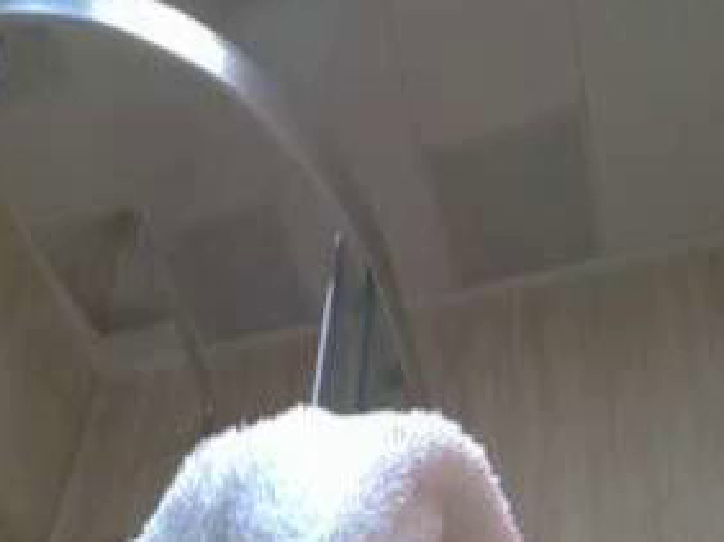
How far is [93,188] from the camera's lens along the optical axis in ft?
5.78

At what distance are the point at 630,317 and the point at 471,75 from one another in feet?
1.56

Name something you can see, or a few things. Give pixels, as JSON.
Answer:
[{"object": "towel", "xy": [329, 538]}]

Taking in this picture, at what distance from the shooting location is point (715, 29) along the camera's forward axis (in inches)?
59.93

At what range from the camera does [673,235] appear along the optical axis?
1.73 metres

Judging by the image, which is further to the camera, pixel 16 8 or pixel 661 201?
pixel 661 201

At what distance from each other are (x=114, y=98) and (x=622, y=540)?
1.12 m

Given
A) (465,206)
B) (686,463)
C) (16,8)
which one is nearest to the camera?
(16,8)

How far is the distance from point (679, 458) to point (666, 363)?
0.555 ft

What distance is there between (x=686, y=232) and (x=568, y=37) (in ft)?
1.36

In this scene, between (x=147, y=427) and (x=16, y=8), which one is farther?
(x=147, y=427)

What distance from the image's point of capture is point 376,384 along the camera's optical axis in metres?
1.38

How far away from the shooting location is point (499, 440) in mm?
1604

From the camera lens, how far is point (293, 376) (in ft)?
6.08

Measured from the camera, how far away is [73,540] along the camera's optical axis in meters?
1.76

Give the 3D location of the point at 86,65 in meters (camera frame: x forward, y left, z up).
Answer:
(1.615, 0.538, 0.301)

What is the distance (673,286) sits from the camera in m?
1.70

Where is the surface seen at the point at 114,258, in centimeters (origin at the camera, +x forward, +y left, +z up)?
(153.3, 46.1, 1.9)
